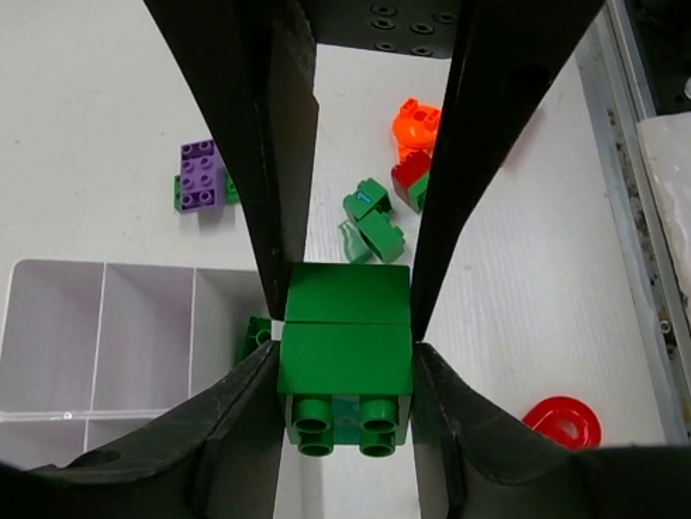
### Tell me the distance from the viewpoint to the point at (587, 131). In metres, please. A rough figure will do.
0.45 metres

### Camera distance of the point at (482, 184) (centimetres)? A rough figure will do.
11 centimetres

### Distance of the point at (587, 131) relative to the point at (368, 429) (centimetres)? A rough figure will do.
40 centimetres

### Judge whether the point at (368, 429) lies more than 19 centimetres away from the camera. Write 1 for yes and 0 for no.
0

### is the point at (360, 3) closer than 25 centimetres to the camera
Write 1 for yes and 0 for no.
1

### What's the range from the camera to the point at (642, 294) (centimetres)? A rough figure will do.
40 centimetres

